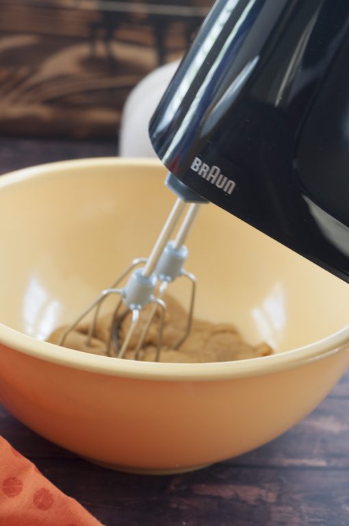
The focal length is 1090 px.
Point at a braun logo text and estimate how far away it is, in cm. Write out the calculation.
Pixel: (213, 175)
Edge pixels: (192, 161), (233, 190)
Size in the image = √((233 - 192)² + (190 - 161)²) = 50 px
Real size ≈ 3.1 cm
Depth = focal length · real size / size in the image = 1090 · 3.1 / 50 = 67.6 cm
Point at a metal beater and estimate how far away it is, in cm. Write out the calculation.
Pixel: (148, 283)
Edge pixels: (107, 355), (201, 198)
Size in the image = √((201 - 107)² + (355 - 198)²) = 183 px
Real size ≈ 13.7 cm
Depth = focal length · real size / size in the image = 1090 · 13.7 / 183 = 81.6 cm
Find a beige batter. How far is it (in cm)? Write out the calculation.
Pixel: (173, 330)
Edge pixels: (52, 334), (272, 351)
Size in the image = √((272 - 52)² + (351 - 334)²) = 221 px
Real size ≈ 17.7 cm
Depth = focal length · real size / size in the image = 1090 · 17.7 / 221 = 87.3 cm
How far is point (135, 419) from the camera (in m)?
0.70
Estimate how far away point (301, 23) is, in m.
0.66
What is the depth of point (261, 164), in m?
0.68
